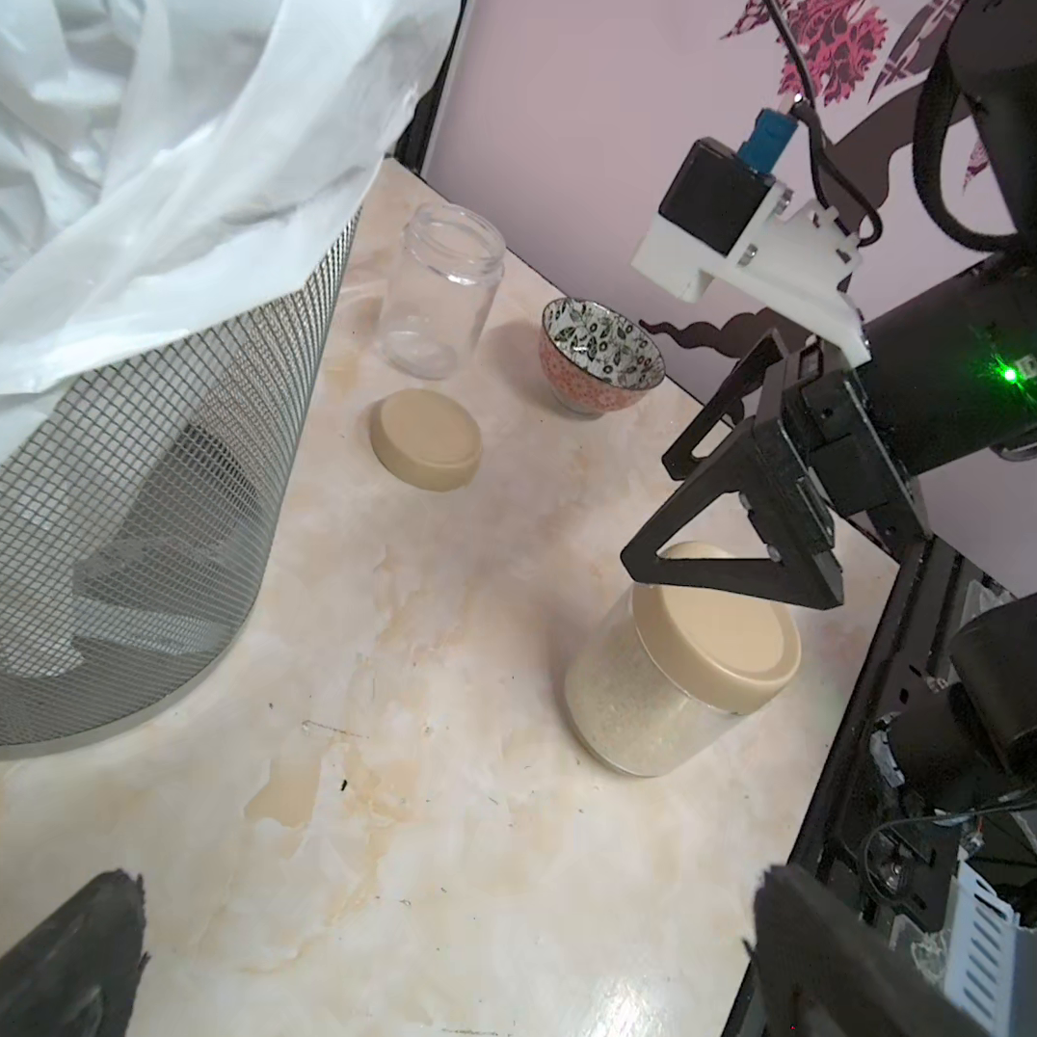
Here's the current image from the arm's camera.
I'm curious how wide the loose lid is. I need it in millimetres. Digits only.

83

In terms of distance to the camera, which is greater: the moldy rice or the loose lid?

loose lid

